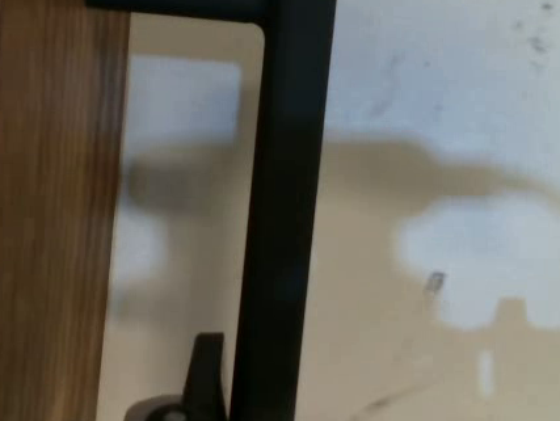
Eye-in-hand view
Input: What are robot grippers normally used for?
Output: Grasping and moving objects
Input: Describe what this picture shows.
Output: A thick black bar runs down between pale, shiny surfaces with shadows and bluish reflections on them, with brown wood grain along the left side and a dark object at the bottom.
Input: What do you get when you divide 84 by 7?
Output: 84 divided by 7 is 12.
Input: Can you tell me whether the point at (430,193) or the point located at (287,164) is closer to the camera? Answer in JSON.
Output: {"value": "point located at (287,164)"}
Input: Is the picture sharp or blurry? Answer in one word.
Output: Blurry
